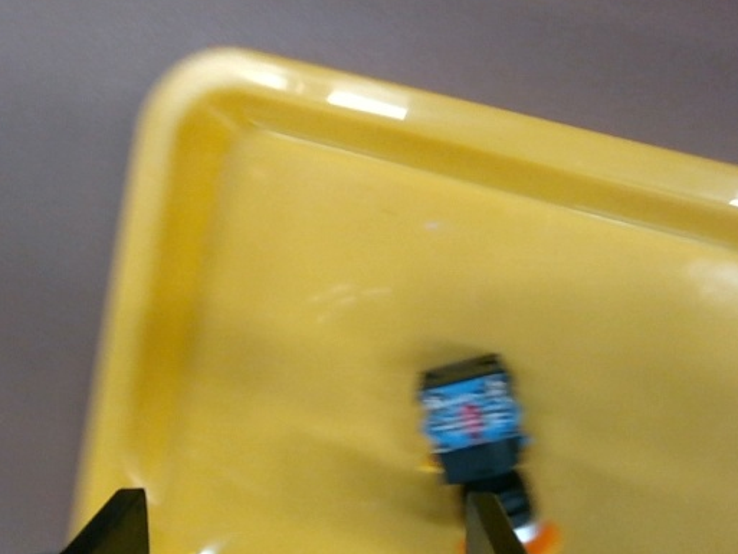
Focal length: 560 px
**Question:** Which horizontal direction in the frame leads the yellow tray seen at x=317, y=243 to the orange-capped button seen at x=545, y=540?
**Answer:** right

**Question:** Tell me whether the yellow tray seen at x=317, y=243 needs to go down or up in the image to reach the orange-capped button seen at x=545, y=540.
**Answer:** down

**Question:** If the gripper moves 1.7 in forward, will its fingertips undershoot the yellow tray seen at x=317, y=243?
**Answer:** yes

